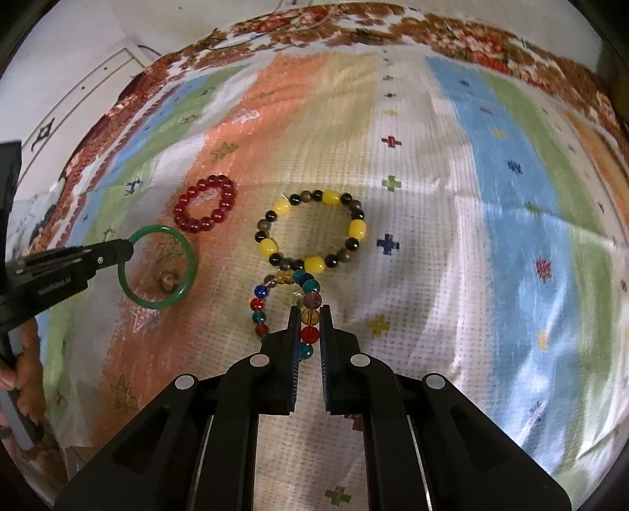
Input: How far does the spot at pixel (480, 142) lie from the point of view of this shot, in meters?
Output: 0.193 m
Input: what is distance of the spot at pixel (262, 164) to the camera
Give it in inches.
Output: 9.0 in
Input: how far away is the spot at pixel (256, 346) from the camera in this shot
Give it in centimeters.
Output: 15.0 cm
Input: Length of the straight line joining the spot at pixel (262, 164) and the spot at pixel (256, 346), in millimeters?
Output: 172 mm
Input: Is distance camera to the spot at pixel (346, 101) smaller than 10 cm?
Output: no
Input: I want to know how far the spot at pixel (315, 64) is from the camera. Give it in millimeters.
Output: 335 mm
